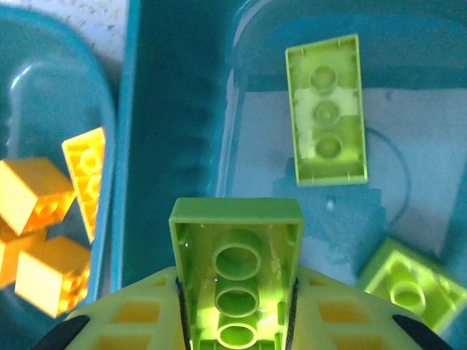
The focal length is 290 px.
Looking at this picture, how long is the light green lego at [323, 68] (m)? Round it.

0.07 metres

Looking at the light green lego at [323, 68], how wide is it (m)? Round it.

0.03 metres

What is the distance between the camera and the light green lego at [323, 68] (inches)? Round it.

5 inches

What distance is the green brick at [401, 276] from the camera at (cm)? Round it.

12 centimetres

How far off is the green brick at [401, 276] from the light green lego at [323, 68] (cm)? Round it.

10 centimetres

